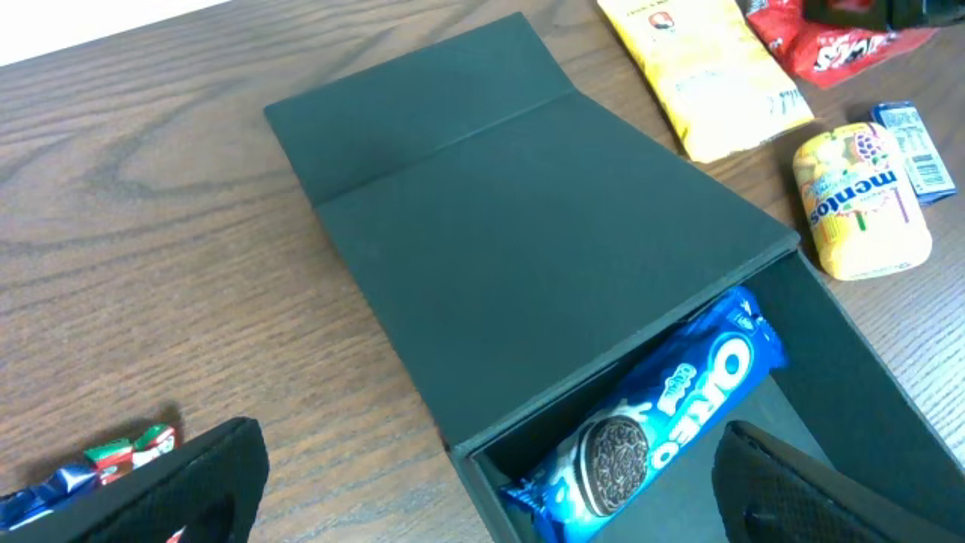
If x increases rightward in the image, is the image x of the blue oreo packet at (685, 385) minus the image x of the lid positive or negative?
positive
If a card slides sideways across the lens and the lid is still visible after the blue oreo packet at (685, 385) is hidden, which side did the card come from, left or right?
right
